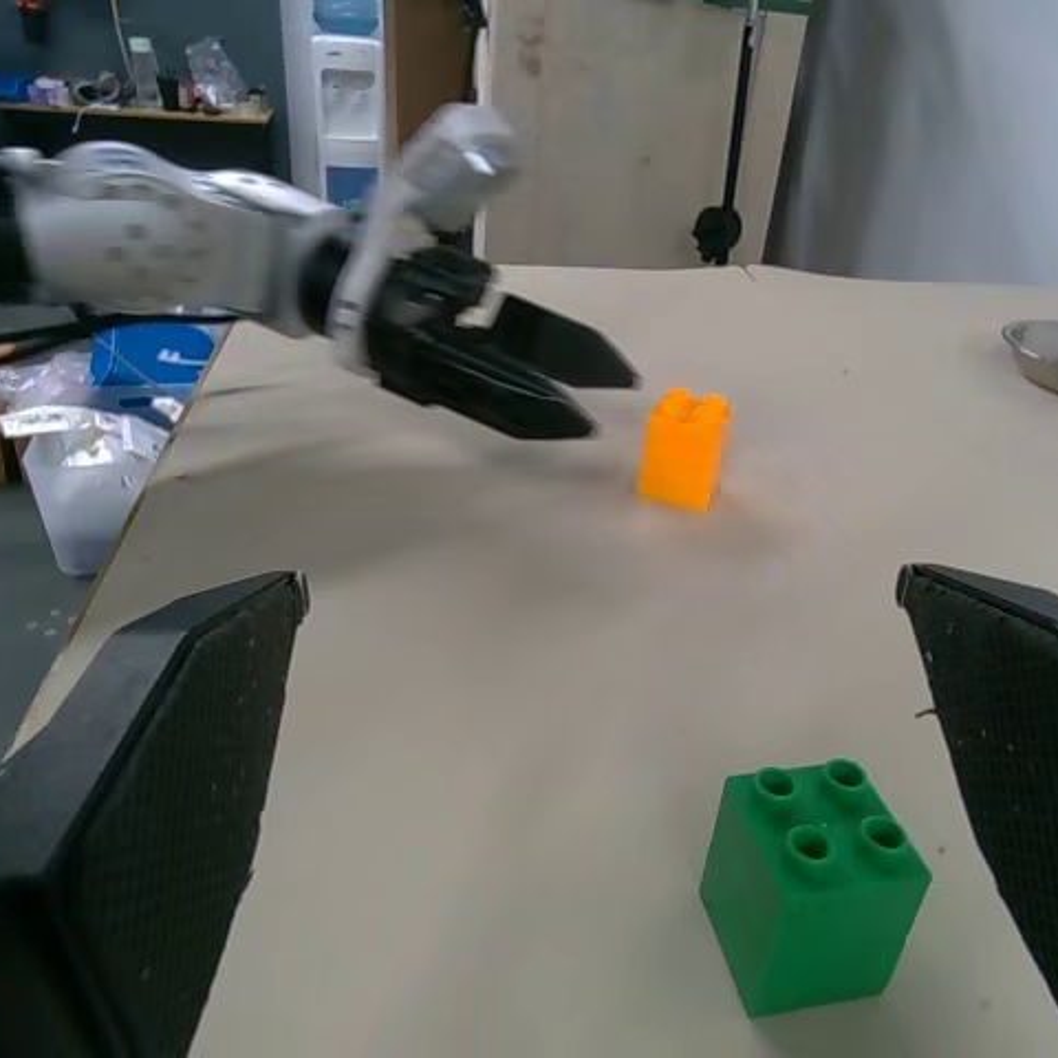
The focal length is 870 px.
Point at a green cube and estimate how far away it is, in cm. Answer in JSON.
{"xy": [814, 880], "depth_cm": 16.8}
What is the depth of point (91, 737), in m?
0.06
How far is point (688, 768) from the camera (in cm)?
24.3
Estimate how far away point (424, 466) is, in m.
0.39
